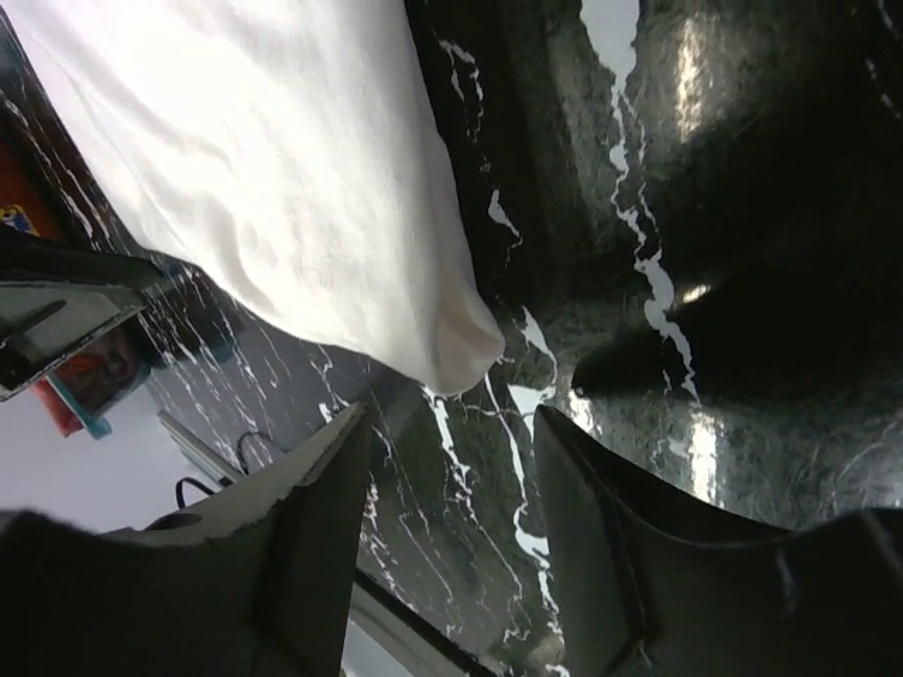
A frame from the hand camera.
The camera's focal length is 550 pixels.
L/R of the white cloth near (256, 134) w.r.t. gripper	Left
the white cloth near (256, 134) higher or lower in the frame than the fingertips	Higher
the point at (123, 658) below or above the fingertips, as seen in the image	Below
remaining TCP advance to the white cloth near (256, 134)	4.3 cm
